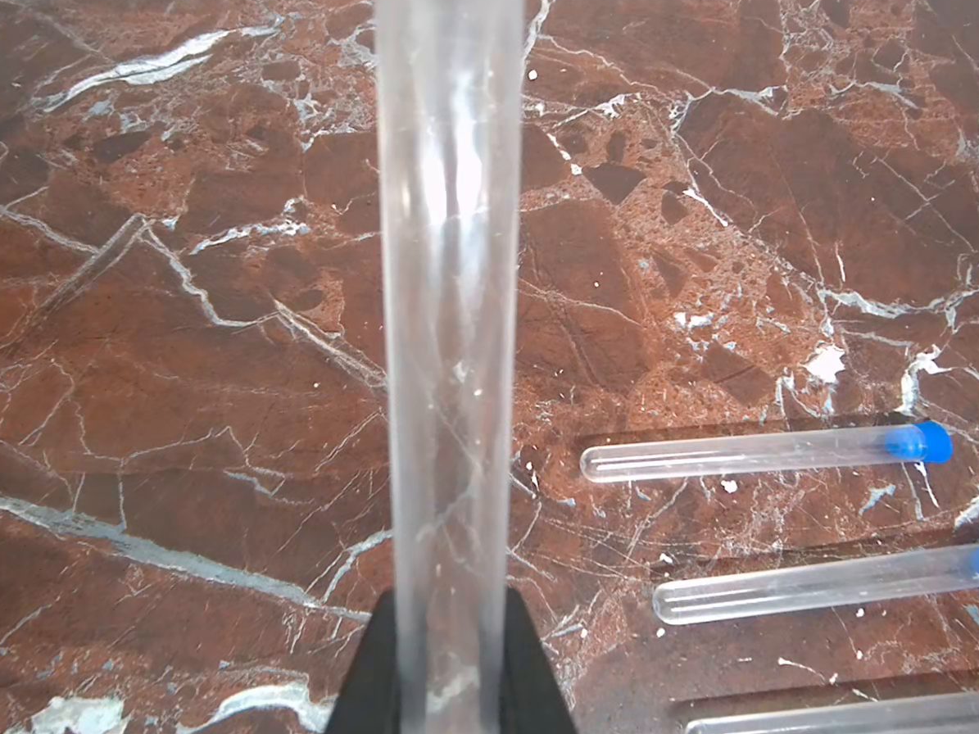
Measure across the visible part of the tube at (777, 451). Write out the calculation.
Real size ≈ 16.1 cm
Edges: (580, 463), (950, 441)
Size in pixels = √((950 − 580)² + (463 − 441)²) = 371 px
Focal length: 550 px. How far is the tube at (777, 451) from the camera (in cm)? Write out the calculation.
Depth = focal length × real size / size in pixels = 550 × 16.1 / 371 = 23.9 cm
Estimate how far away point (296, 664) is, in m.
0.205
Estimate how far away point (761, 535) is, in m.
0.233
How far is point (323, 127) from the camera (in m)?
0.289
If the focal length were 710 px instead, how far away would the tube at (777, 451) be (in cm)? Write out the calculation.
Depth = focal length × real size / size in pixels = 710 × 16.1 / 371 = 30.8 cm
